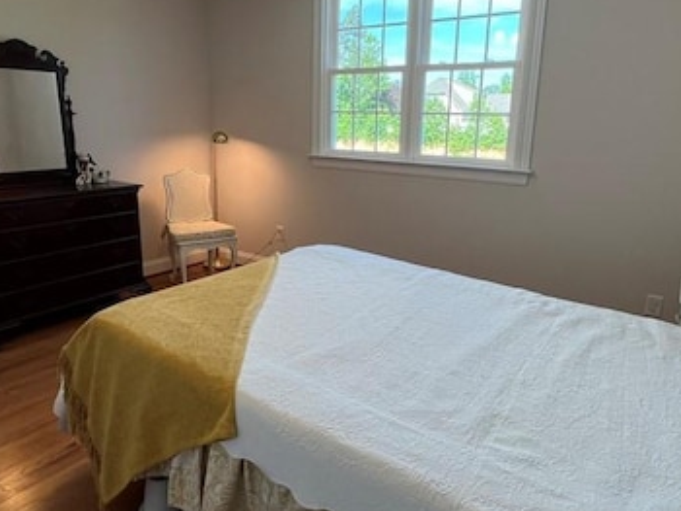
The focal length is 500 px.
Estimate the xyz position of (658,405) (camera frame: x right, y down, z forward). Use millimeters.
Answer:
(821, 383, 1312)

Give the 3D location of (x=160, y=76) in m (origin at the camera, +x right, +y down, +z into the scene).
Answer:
(-1.45, -1.45, 3.95)

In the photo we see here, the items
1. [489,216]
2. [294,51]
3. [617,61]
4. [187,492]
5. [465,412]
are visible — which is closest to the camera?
[465,412]

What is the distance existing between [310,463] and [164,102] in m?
3.62

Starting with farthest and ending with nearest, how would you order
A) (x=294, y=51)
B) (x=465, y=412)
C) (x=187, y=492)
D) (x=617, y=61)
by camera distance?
(x=294, y=51), (x=617, y=61), (x=187, y=492), (x=465, y=412)

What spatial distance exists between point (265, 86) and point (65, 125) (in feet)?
4.94

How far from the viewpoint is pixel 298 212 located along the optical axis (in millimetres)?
4083

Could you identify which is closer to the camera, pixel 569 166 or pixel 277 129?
pixel 569 166

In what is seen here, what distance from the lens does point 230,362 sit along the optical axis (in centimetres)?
143

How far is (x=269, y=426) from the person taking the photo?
1.24 m

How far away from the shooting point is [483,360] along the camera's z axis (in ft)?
4.99

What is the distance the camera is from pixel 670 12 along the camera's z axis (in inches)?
96.7

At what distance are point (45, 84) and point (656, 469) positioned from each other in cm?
377

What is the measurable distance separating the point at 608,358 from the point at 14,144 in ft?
11.5

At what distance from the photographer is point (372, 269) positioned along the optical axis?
234 cm

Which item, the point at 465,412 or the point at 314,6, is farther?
the point at 314,6

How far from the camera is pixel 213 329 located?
1.63 m

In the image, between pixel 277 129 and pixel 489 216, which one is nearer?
pixel 489 216

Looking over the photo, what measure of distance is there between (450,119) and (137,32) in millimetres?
2459

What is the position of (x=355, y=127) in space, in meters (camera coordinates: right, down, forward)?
(0.11, -0.98, 3.72)

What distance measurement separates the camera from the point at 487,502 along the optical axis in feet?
3.18

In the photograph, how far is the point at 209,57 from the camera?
14.0 feet

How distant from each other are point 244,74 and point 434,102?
1.70 metres
